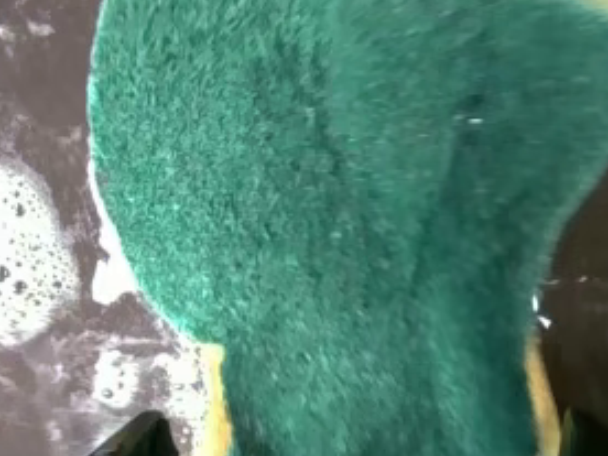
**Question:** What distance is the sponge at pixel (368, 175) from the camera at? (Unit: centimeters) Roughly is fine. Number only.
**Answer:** 10

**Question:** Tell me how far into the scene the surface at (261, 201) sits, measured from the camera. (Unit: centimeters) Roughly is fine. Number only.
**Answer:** 10

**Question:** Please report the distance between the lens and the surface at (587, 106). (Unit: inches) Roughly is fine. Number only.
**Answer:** 4

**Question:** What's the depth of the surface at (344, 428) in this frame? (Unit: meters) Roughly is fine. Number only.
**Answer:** 0.11

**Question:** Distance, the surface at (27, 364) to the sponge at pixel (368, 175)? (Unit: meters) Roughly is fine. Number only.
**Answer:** 0.07

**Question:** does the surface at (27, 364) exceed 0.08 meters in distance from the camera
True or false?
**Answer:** true

